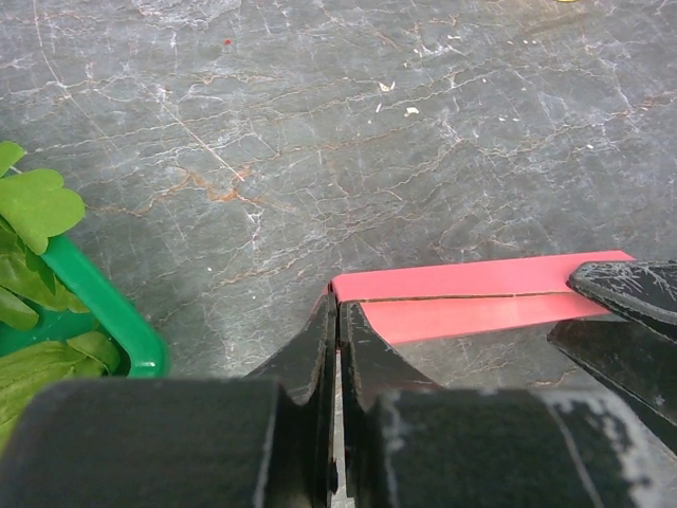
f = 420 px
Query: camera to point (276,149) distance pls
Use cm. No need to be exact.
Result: Approximately 26 centimeters.
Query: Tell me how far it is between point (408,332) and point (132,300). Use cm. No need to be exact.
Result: About 15 centimeters apart.
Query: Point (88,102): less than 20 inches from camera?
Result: yes
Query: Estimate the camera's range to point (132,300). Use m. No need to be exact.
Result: Approximately 0.22 meters.
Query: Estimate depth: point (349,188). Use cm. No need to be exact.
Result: Roughly 25 centimeters.
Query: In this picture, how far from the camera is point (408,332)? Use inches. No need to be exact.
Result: That's 6 inches.
